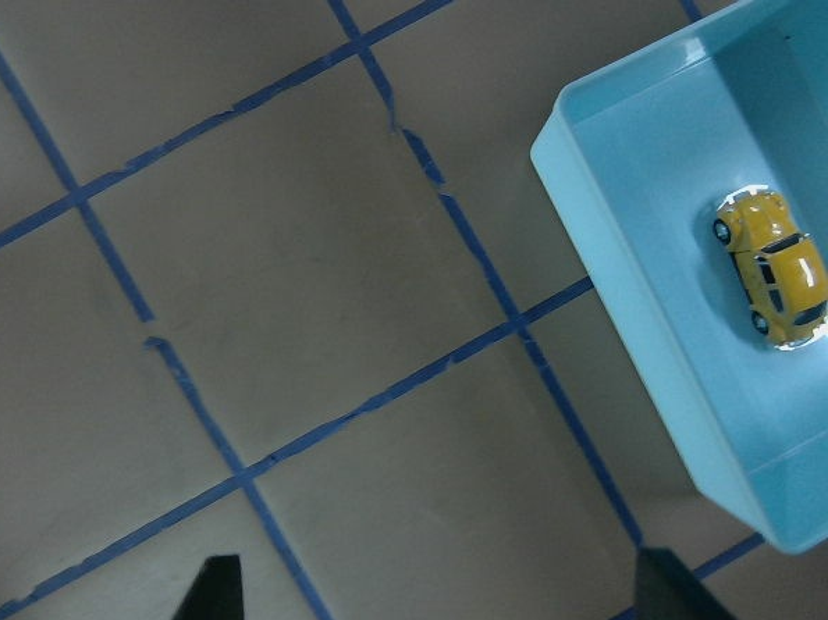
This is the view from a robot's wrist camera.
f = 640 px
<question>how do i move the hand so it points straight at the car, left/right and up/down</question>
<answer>Slide 26.4 centimetres to the right and 7.7 centimetres up.</answer>
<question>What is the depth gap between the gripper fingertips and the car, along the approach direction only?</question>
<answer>29.7 centimetres from the fingertips.</answer>
